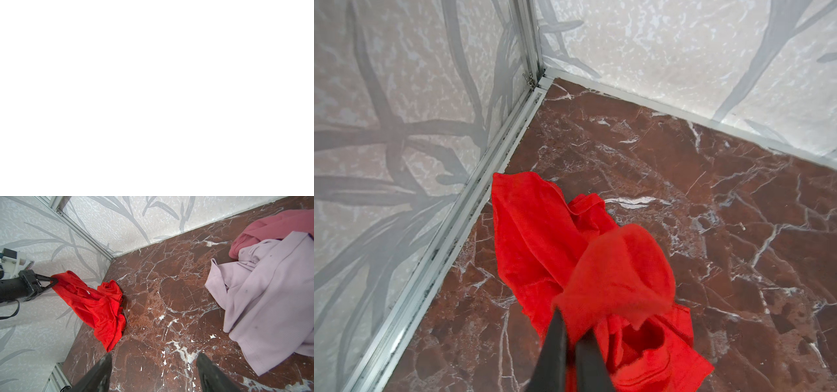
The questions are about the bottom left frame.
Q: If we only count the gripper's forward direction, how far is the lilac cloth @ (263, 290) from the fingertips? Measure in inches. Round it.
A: 4 inches
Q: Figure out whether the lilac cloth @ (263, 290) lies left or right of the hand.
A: right
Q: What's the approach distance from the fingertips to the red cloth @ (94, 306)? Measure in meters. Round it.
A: 0.32 meters
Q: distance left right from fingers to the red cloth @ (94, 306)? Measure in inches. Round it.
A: left 9 inches
